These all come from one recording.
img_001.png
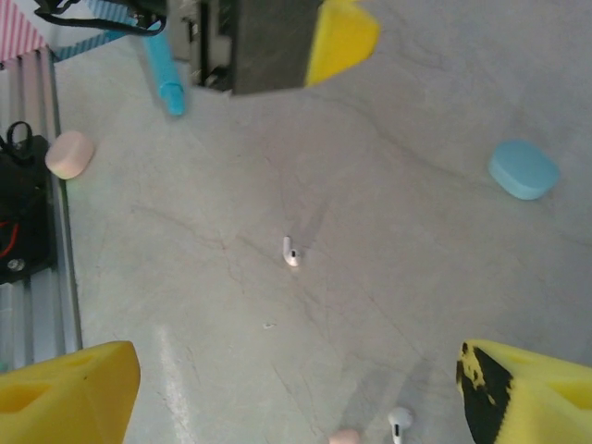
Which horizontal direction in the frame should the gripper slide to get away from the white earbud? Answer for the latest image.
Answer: left
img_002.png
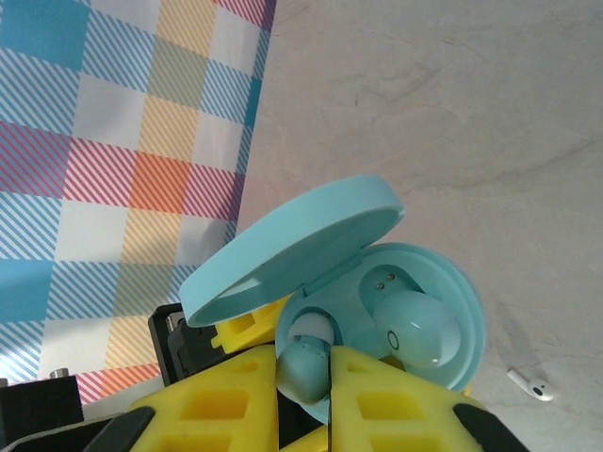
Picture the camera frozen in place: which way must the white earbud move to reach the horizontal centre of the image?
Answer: left
